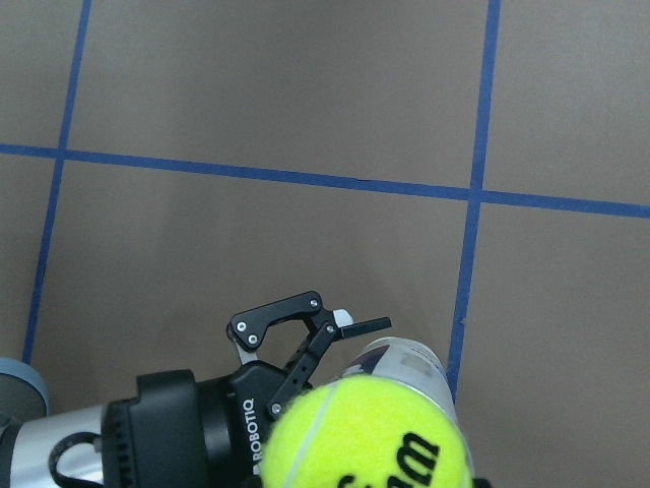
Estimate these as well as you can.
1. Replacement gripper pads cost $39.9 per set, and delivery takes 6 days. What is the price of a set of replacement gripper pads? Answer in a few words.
$39.9 per set
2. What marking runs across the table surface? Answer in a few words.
Crossing blue lines
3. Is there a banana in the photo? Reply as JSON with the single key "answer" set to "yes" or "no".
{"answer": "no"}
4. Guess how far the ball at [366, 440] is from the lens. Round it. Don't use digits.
fourteen centimetres
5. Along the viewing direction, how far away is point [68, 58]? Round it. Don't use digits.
forty-eight centimetres
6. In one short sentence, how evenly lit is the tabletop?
The tabletop is lit fairly evenly, without harsh shadows.
